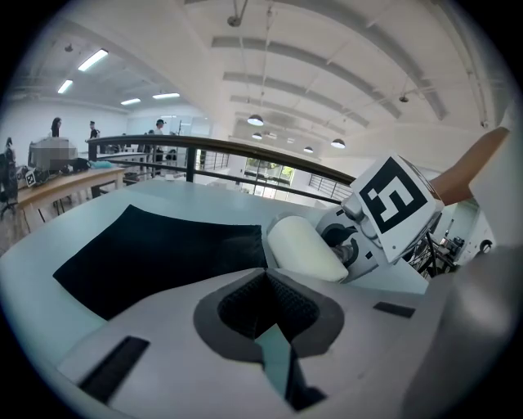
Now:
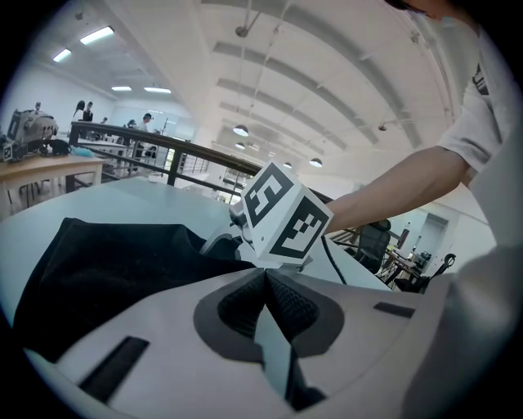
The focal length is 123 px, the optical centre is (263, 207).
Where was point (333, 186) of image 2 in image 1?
[358, 167]
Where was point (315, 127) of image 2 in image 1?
[332, 106]
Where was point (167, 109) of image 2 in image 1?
[179, 112]
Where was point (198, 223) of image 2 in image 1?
[215, 215]
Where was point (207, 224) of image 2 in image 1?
[224, 215]
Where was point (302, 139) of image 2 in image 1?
[320, 120]
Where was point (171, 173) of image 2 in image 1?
[188, 171]
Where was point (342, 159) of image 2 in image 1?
[366, 137]
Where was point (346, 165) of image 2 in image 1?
[371, 144]
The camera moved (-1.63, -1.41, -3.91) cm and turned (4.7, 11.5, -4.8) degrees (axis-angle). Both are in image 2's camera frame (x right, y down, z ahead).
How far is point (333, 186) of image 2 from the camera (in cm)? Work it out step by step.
Same point in image 1: (358, 167)
Lens distortion: too large to triangulate
Depth by eye ≈ 504.9 cm
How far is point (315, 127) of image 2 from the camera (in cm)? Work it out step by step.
Same point in image 1: (332, 106)
Lens distortion: too large to triangulate
Depth by eye ≈ 410.2 cm
